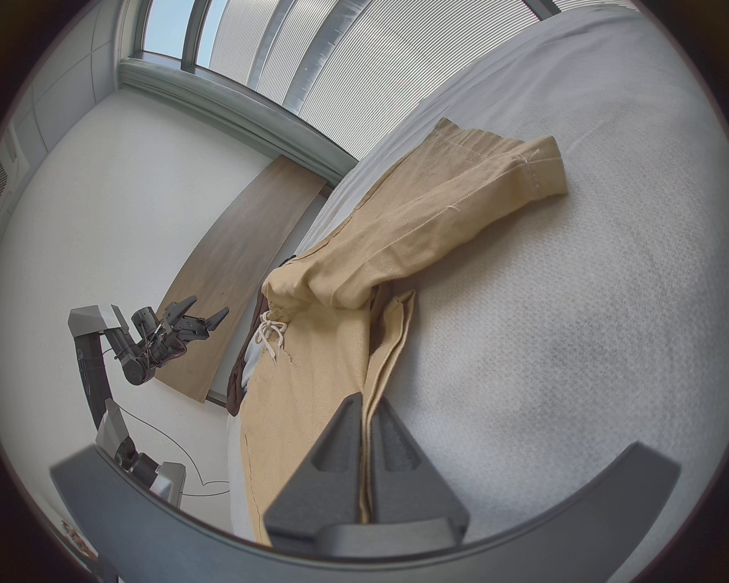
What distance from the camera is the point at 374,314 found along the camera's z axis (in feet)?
0.45

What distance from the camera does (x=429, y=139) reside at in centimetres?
21.8

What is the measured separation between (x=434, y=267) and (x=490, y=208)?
0.05 m

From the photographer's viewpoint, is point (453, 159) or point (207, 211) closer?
point (453, 159)

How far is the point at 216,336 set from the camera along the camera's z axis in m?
0.78

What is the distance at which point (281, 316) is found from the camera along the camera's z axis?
14.59 inches

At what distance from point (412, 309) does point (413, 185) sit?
16.5cm

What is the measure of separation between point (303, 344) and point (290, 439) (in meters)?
0.12

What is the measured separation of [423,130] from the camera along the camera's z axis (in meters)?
0.28

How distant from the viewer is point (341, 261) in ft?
0.50

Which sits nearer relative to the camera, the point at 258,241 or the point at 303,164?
the point at 258,241

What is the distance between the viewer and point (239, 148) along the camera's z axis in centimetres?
104.4

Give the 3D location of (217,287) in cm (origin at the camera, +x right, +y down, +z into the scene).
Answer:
(-70.7, -2.2, 82.3)

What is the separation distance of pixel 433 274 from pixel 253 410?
35.9cm

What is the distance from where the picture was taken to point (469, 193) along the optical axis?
0.275 ft

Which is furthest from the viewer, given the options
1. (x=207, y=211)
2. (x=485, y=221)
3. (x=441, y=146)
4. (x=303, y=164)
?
(x=303, y=164)

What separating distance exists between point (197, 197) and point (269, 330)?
1106mm

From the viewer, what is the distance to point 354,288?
12.6 centimetres

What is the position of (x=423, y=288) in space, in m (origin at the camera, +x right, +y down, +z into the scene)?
(0.039, -0.002, 0.126)

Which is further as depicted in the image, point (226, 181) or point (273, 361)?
point (226, 181)

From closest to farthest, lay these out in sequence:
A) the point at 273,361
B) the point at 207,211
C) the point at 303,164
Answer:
the point at 273,361 < the point at 207,211 < the point at 303,164

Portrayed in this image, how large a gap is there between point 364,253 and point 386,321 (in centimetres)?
4.8

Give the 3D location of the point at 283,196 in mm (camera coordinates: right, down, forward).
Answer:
(-494, -586, 1088)
